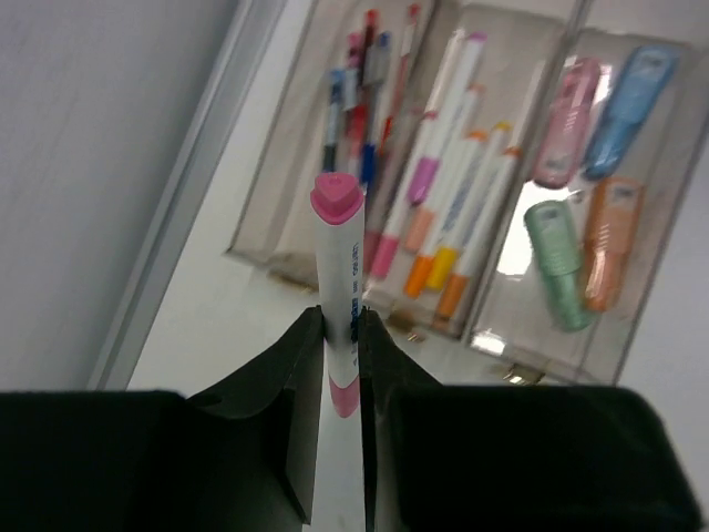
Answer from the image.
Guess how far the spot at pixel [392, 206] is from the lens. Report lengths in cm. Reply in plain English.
The camera is separated from the spot at pixel [392, 206] by 30.9 cm.
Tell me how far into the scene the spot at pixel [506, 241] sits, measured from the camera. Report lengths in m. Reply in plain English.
The spot at pixel [506, 241] sits 0.298 m from the camera.
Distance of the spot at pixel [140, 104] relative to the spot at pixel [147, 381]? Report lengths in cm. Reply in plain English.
A straight line from the spot at pixel [147, 381] to the spot at pixel [140, 104] would be 23.1 cm long.
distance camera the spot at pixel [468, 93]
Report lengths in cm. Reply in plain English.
From the lens, the spot at pixel [468, 93] is about 29.6 cm away.
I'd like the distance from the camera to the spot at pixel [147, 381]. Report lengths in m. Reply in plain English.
In camera coordinates, the spot at pixel [147, 381] has a depth of 0.370 m.
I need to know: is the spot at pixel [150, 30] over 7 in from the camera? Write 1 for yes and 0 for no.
1
